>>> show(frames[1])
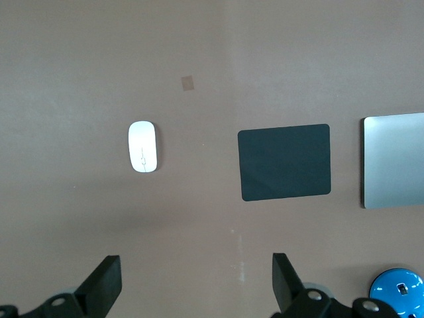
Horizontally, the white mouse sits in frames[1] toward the left.
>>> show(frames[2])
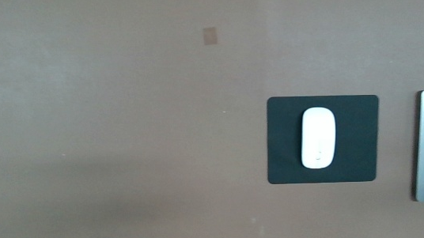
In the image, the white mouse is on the right.
